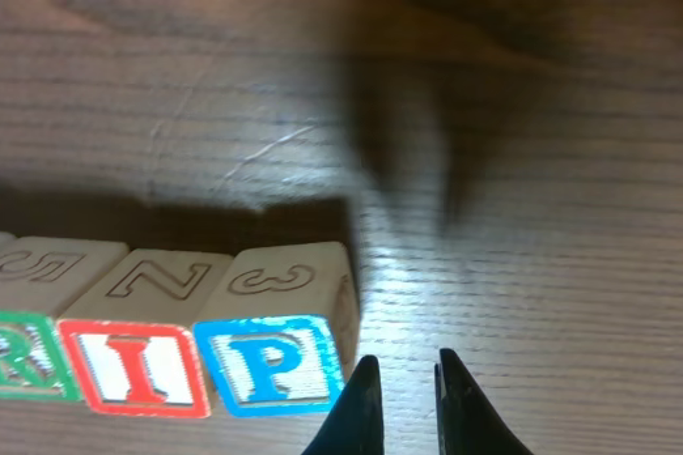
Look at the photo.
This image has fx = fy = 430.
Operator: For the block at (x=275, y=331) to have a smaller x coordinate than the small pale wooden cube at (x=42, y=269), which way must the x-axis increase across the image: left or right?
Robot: left
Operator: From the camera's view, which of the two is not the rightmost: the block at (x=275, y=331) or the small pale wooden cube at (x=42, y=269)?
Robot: the small pale wooden cube
